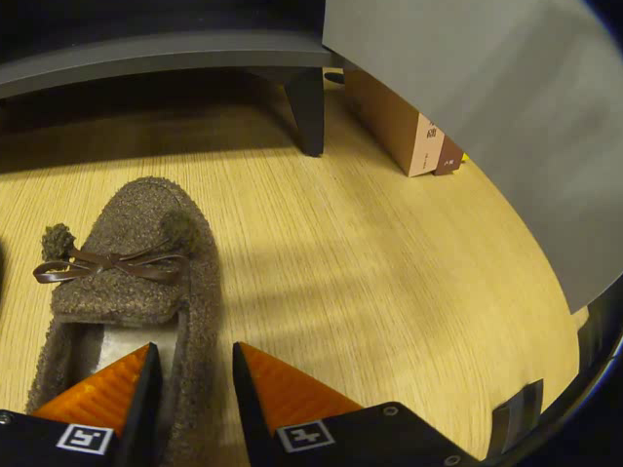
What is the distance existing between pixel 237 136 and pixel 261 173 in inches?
2.78

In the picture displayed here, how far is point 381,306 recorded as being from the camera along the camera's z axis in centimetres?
21.9

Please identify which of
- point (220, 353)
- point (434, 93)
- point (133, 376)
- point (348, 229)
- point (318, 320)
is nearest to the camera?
point (133, 376)

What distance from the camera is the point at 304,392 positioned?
0.343 feet

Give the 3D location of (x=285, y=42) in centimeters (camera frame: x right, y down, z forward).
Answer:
(-0.6, -17.3, 21.1)

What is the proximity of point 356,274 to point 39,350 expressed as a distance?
225 millimetres

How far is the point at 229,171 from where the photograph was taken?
27.6 centimetres

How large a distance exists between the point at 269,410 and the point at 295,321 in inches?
4.17

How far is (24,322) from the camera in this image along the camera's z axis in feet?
0.423

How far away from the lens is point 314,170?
0.303m

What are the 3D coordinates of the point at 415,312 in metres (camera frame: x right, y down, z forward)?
(0.084, 0.067, 0.223)

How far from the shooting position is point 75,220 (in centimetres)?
19.1

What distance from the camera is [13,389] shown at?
0.098 meters

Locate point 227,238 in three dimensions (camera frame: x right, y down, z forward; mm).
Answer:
(-62, 4, 226)

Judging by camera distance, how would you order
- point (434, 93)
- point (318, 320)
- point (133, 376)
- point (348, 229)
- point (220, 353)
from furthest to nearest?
point (348, 229), point (318, 320), point (220, 353), point (434, 93), point (133, 376)

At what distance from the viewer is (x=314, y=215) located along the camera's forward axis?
26.3cm

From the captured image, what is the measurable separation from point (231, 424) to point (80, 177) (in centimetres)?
26.4

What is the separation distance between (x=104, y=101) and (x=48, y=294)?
0.324 m

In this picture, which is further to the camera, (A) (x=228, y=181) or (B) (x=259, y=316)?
(A) (x=228, y=181)

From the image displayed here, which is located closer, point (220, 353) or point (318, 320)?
point (220, 353)

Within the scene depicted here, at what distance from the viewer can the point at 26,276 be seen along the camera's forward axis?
14.8cm

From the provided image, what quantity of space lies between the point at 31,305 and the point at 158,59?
8.49 inches
